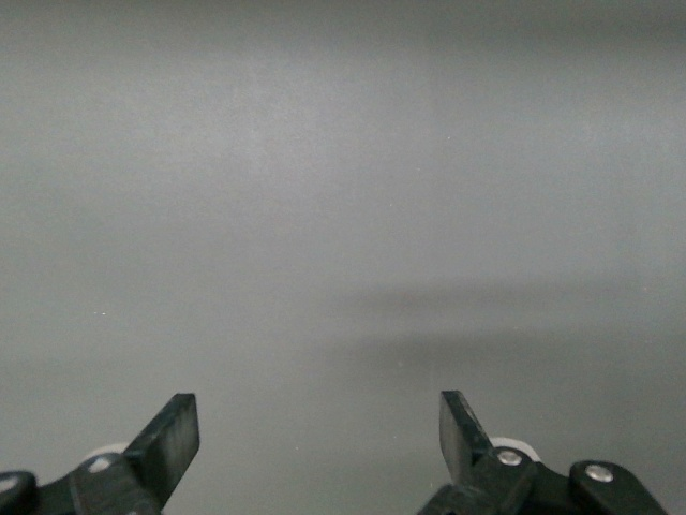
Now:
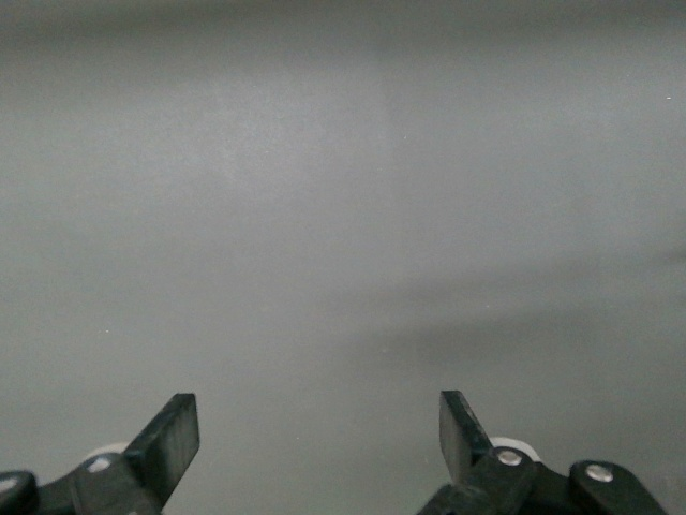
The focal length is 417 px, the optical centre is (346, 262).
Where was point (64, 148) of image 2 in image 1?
[77, 111]
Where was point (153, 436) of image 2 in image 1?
on the gripper
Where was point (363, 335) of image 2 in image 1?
[380, 345]
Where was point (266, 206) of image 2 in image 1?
[291, 196]
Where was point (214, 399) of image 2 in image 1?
[212, 398]
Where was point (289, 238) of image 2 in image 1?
[312, 234]
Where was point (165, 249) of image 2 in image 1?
[176, 232]
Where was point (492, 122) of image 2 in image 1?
[544, 131]
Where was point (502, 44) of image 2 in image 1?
[564, 48]
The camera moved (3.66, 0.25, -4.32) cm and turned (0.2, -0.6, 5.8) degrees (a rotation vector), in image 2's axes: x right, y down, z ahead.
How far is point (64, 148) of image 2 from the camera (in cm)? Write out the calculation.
Match in image 1: (77, 111)
Lens distortion: small
With the camera's turn undone = (77, 111) rotated by (-0.2, 0.6, -5.8) degrees = (70, 141)
Disparity in y = 141 - 148 = -7 px, too small to triangulate
Depth by eye ≈ 53.9 cm
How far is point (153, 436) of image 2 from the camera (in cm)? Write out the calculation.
Match in image 1: it moves with the camera, so can't triangulate
Depth by eye ≈ 12.0 cm
